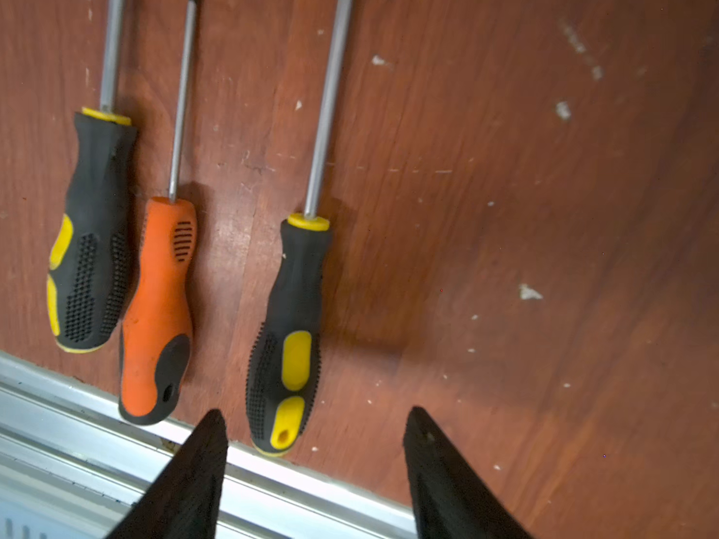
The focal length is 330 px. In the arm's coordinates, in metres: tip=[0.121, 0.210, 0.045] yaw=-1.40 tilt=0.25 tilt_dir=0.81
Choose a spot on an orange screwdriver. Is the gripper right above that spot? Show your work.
Orange screwdriver: pixel (157, 319)
Where the gripper would land: (322, 374)
Offset right in the picture ≈ -0.059 m
Offset up in the picture ≈ 0.018 m
Picture right, in the arm's axes = (cos(yaw), sin(yaw)) = (cos(-1.40), sin(-1.40)) = (0.170, -0.985)
Picture up, in the arm's axes = (-sin(yaw), cos(yaw)) = (0.985, 0.170)
Move = offset right · picture right + offset up · picture up = -0.059 · (0.170, -0.985) + 0.018 · (0.985, 0.170) = (0.008, 0.061) m
Target = tip + move = (0.121, 0.210) + (0.008, 0.061) = (0.129, 0.271) m
Distance to move = √(0.008² + 0.061²) = 0.062 m
Lined up (within 0.02 m)? 0.062 ≥ 0.02, so no
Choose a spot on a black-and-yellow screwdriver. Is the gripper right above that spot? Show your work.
Black-and-yellow screwdriver: pixel (283, 372)
Where the gripper would land: (322, 374)
Offset right in the picture ≈ -0.012 m
Offset up in the picture ≈ 0.005 m
Picture right, in the arm's axes = (cos(yaw), sin(yaw)) = (cos(-1.40), sin(-1.40)) = (0.170, -0.985)
Picture up, in the arm's axes = (-sin(yaw), cos(yaw)) = (0.985, 0.170)
Move = offset right · picture right + offset up · picture up = -0.012 · (0.170, -0.985) + 0.005 · (0.985, 0.170) = (0.003, 0.013) m
Target = tip + move = (0.121, 0.210) + (0.003, 0.013) = (0.124, 0.223) m
Distance to move = √(0.003² + 0.013²) = 0.013 m
Lined up (within 0.02 m)? 0.013 < 0.02, so yes
